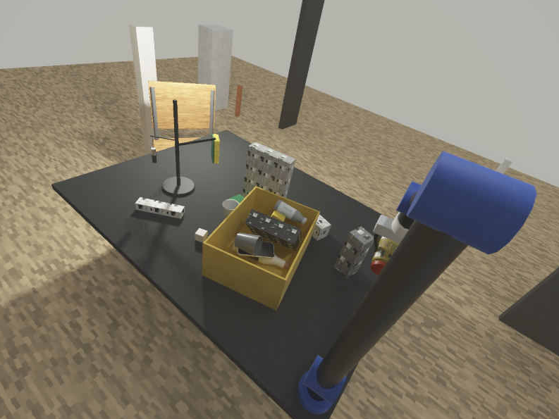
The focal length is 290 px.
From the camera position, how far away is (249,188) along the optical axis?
1.376 metres

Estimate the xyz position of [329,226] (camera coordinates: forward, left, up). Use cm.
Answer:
(129.3, -22.4, -7.7)

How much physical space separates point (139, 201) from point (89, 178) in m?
0.325

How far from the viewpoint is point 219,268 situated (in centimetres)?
98.8

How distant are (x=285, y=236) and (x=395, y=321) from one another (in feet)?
2.159

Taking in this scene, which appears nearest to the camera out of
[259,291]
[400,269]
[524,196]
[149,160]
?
[524,196]

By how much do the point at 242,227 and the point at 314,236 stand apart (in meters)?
0.329

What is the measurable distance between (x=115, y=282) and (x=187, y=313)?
946mm

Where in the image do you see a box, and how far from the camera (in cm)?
[354, 251], 108.8 cm

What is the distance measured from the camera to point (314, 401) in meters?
0.766

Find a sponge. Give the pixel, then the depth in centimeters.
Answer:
(215, 149), 124.9 centimeters

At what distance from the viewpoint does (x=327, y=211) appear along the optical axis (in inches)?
58.69

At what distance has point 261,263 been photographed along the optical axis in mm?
1139

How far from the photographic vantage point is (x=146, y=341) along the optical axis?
141.4 cm

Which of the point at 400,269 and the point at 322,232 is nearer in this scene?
the point at 400,269

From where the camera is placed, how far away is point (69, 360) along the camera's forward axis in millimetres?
1294

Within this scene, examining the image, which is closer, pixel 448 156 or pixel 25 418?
pixel 448 156

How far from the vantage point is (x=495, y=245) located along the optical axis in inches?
10.69

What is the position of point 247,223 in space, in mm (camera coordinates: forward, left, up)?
(1107, 126, -55)

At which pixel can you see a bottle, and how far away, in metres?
(289, 212), 1.172 metres
